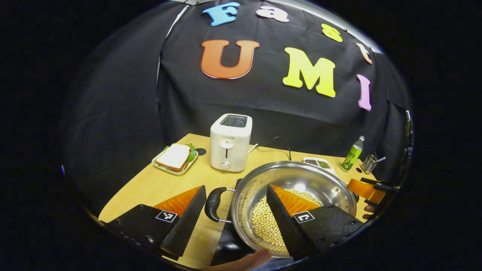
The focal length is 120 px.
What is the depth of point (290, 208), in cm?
8.3
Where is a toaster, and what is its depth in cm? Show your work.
Pixel: (231, 127)
Opposite edges: (210, 139), (249, 144)
Size in the image = √((249 - 210)² + (144 - 139)²) = 39 px
True size ≈ 11.1 cm
Depth = focal length × true size / size in the image = 120 × 11.1 / 39 = 34.2 cm
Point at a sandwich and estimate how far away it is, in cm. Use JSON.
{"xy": [173, 159], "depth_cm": 31.7}
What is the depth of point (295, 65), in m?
0.485
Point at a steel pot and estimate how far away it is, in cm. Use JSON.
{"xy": [296, 175], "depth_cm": 26.5}
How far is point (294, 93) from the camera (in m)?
0.540
